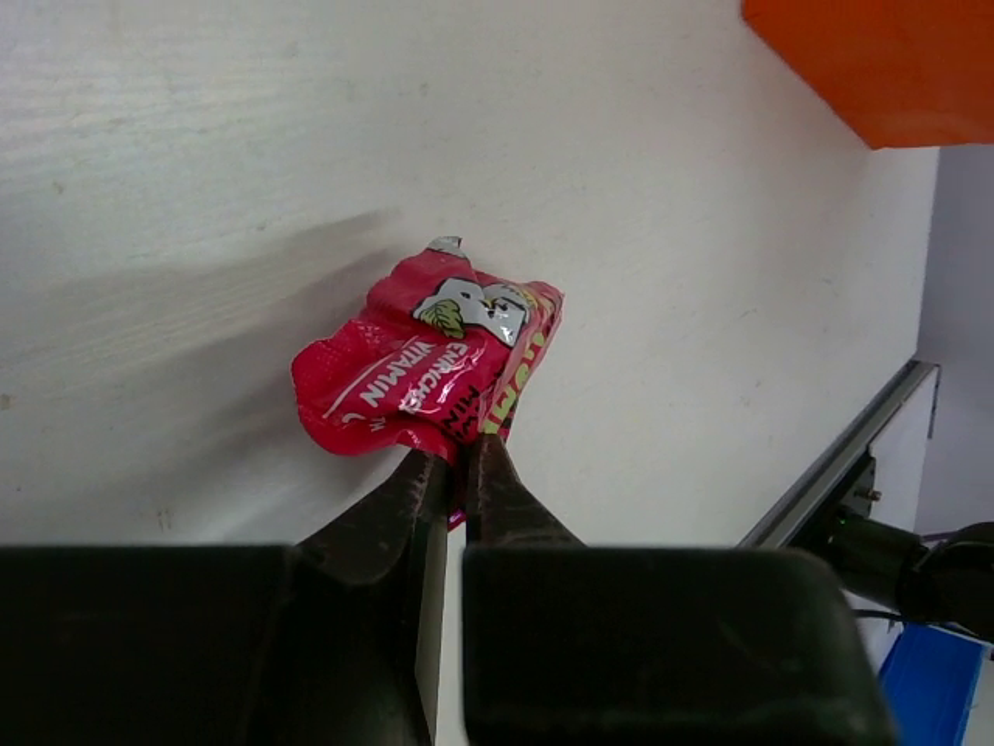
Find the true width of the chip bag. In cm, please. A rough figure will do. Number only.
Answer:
4
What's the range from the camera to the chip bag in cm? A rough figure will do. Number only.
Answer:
13
